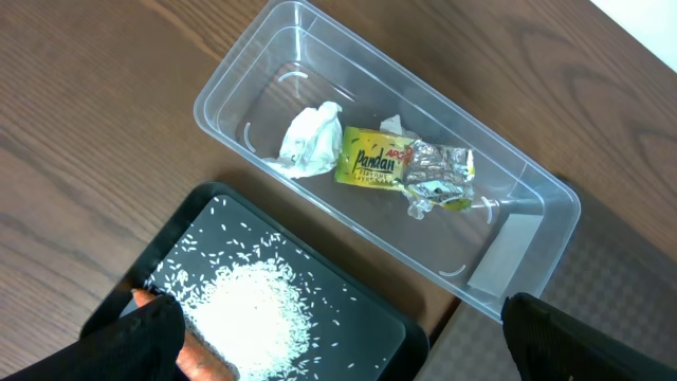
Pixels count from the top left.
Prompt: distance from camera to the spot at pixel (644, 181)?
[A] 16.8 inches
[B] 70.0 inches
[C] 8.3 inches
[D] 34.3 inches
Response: [A]

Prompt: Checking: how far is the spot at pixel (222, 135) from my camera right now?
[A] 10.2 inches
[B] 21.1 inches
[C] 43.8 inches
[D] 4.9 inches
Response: [A]

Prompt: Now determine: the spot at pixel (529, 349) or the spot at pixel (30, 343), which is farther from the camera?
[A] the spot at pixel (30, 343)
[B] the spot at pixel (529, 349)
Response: [A]

